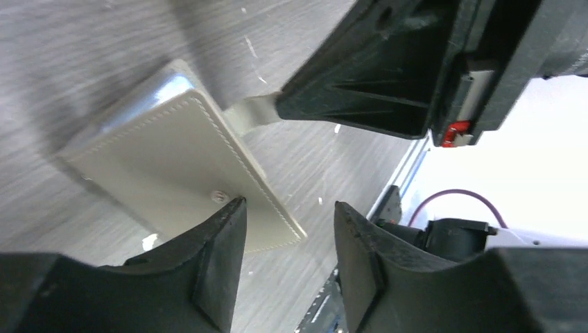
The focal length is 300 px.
- closer to camera (the surface at (356, 79) vs the surface at (386, 271)): the surface at (386, 271)
- the surface at (133, 285)/the surface at (493, 50) farther from lens: the surface at (493, 50)
- the surface at (17, 172) range from camera: 12.7 centimetres
- Euclidean distance the surface at (21, 113) to the surface at (386, 271): 15.6 centimetres
- the surface at (353, 291) camera range: 9.7 centimetres
- the surface at (21, 113) depth (from camera): 12.6 centimetres
- line length the surface at (353, 291) to the surface at (17, 172): 14.6 centimetres
